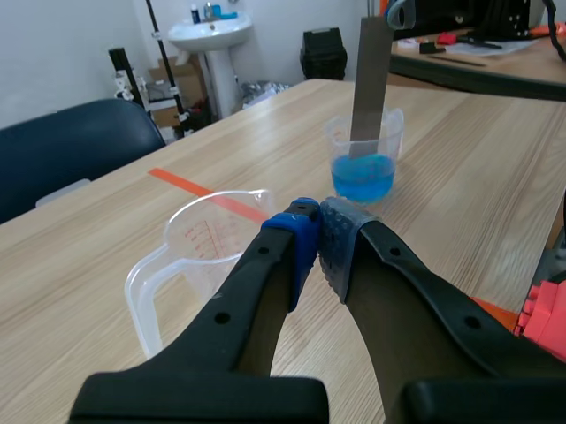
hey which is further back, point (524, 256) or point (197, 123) Point (197, 123)
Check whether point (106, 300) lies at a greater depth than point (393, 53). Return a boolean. False
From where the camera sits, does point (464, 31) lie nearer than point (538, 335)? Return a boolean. False
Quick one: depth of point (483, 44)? 96.9cm
